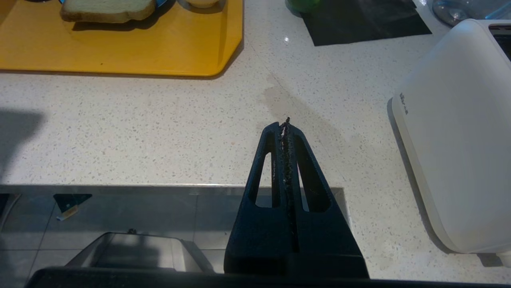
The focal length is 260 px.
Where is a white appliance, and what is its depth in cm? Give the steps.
Position in the image: (451, 100)
Endpoints: (451, 30), (451, 248)
Size in pixels = 248 - 30 = 218 px
Real size ≈ 24.2 cm
Distance from the camera = focal length * real size / size in pixels = 260 * 24.2 / 218 = 28.9 cm
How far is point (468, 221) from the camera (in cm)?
25.8
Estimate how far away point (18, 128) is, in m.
0.342
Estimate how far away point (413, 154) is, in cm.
33.5
